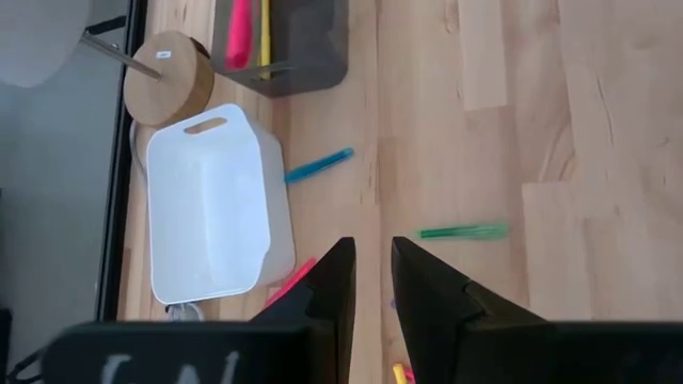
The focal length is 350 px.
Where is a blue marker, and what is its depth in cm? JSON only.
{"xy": [310, 170], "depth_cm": 40.6}
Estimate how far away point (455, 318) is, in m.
0.061
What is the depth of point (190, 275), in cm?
40.8
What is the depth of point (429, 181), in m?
0.358
